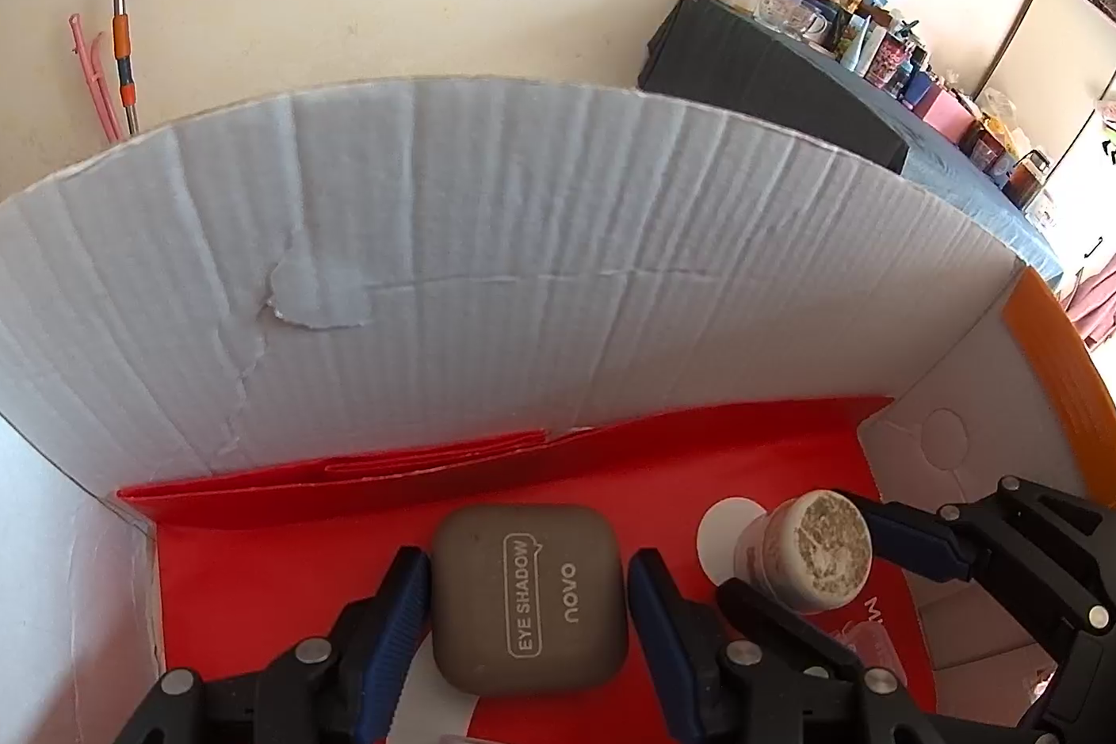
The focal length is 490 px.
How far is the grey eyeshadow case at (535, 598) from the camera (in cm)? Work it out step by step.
Real span ≈ 4.4 cm
Endpoints: (432, 603), (624, 595)
Apparent span = √((624 - 432)² + (603 - 595)²) = 192 px
Distance = focal length · real span / apparent span = 490 · 4.4 / 192 = 11.2 cm
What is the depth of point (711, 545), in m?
0.141
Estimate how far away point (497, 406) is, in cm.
10.8
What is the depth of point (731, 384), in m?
0.122
